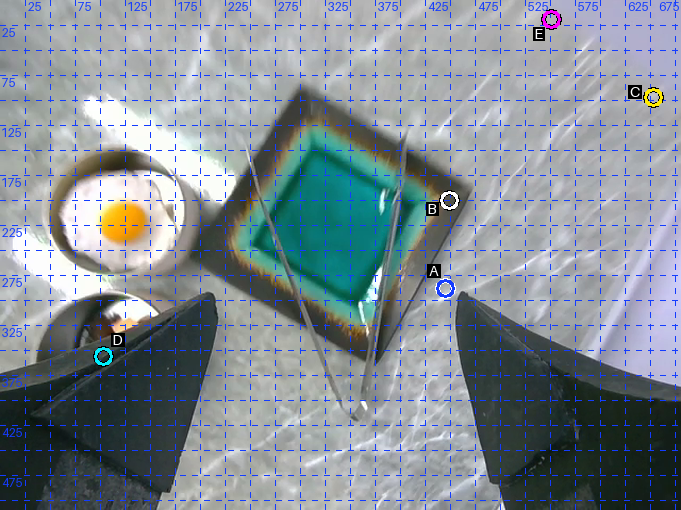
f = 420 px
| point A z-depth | 0.44 metres |
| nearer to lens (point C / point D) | point D |
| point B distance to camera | 0.43 metres |
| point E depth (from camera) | 0.47 metres |
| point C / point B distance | 0.29 metres |
